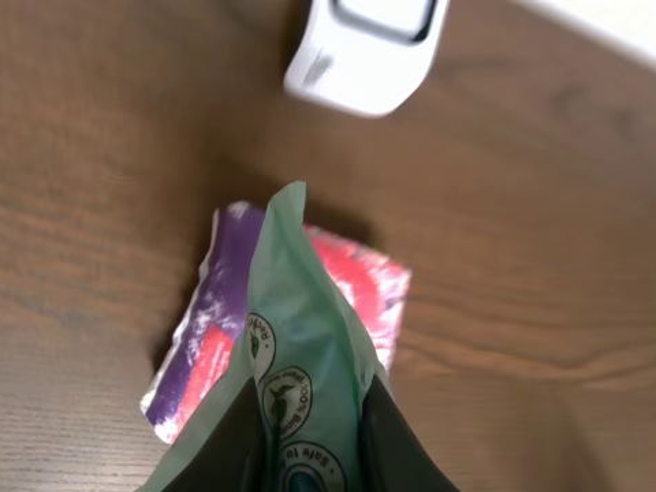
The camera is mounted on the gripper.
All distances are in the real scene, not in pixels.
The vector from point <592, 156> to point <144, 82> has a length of 409 mm.
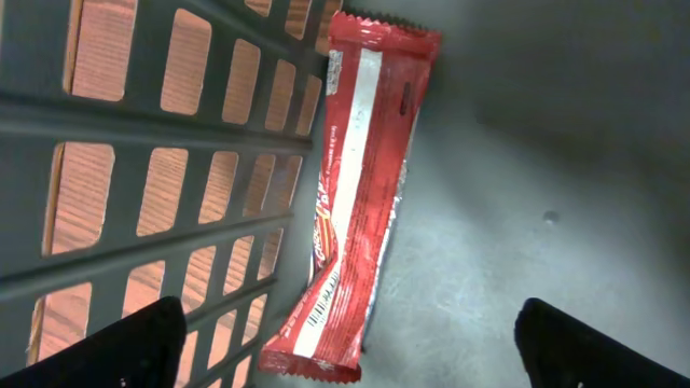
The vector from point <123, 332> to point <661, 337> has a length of 200 mm.
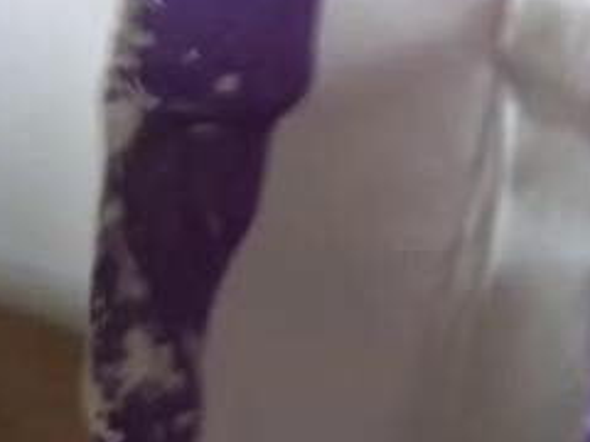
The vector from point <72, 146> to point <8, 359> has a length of 170 mm.
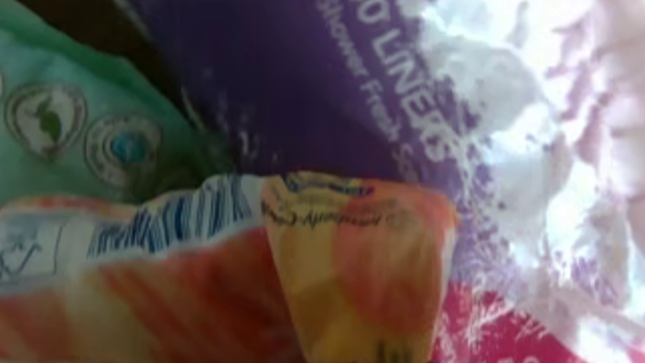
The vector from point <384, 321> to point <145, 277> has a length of 40 mm.
